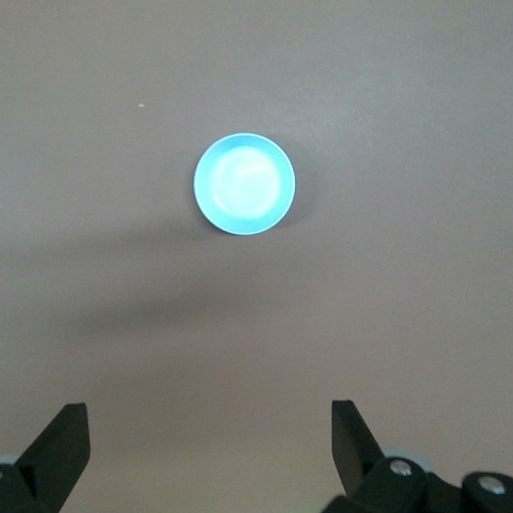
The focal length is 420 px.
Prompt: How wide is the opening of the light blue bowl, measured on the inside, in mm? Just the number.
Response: 114

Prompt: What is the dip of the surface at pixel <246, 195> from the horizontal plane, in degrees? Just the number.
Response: 1

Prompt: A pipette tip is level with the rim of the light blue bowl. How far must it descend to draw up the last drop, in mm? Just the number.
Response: 17

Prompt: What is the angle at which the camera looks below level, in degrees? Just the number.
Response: 78

